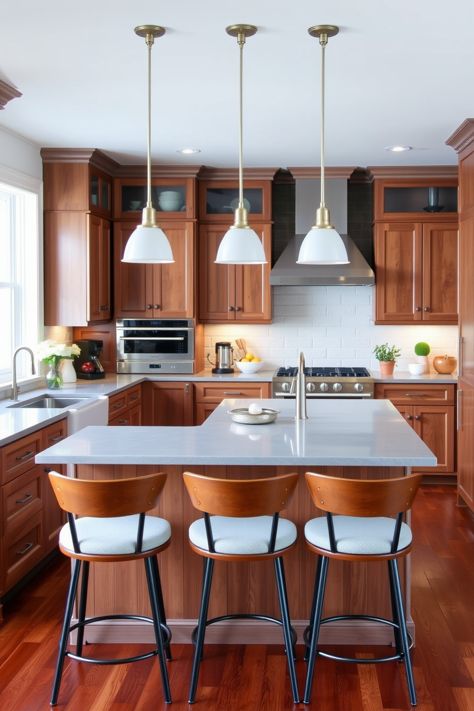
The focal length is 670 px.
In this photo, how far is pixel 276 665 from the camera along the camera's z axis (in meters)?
2.76

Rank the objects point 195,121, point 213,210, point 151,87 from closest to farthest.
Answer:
point 151,87, point 195,121, point 213,210

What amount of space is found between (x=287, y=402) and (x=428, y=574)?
4.02 ft

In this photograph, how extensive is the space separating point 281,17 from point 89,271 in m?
2.83

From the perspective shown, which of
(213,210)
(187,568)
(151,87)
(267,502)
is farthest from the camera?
(213,210)

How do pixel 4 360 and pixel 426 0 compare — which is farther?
pixel 4 360

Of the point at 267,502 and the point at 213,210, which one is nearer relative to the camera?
the point at 267,502

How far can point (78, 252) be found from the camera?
5184 millimetres

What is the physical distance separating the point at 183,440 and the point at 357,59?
204cm

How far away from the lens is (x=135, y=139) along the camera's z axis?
4801mm

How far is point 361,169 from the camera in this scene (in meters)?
5.84

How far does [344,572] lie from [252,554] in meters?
0.67

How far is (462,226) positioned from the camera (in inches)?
188

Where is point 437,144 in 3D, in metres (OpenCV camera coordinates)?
(1.49, -1.57, 4.95)

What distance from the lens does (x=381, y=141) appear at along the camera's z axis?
4.85 m

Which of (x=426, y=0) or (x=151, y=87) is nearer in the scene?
(x=426, y=0)

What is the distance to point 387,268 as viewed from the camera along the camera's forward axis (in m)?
5.83

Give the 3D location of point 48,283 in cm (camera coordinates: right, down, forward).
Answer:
(-148, -57, 521)

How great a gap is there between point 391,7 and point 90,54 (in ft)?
4.65

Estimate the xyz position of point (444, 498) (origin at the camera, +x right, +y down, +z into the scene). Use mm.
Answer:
(1618, 1118, 5203)

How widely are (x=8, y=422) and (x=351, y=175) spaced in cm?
376

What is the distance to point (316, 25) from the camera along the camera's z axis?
2.90m

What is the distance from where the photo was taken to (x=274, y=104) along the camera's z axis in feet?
13.0
